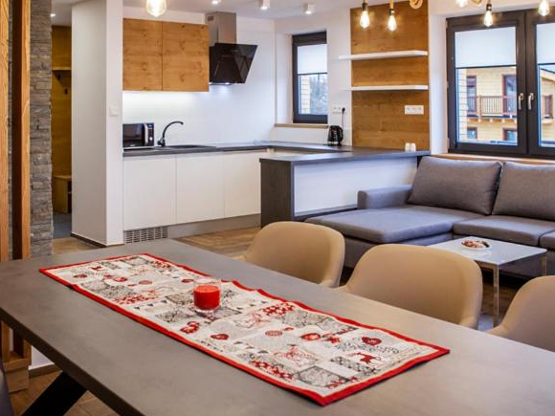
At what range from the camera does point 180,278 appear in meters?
2.43

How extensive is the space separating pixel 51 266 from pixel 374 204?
396 centimetres

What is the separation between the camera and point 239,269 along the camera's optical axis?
2.58 meters

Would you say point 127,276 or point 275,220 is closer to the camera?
point 127,276

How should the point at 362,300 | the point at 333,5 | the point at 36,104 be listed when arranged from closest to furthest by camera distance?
the point at 362,300
the point at 36,104
the point at 333,5

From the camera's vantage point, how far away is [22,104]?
3274 mm

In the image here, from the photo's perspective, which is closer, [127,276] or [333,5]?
[127,276]

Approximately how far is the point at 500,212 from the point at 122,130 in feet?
11.9

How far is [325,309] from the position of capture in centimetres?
207

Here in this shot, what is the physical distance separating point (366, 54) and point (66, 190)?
387cm

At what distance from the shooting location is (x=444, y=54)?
6769 millimetres

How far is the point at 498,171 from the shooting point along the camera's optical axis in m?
5.96

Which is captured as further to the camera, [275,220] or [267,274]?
[275,220]

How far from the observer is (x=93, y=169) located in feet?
21.2

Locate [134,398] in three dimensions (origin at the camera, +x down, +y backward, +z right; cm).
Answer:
(38, -141, -29)

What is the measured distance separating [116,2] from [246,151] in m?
2.18

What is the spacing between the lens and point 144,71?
6.94m

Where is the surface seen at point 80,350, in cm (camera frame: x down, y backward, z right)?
(35, -169, -48)

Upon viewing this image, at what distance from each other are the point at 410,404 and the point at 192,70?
250 inches

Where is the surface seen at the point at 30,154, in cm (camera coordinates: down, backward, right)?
(-28, -353, -128)

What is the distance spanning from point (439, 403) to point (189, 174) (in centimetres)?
582

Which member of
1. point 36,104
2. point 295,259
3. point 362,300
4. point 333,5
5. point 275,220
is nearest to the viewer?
point 362,300

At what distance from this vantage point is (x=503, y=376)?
1.56m
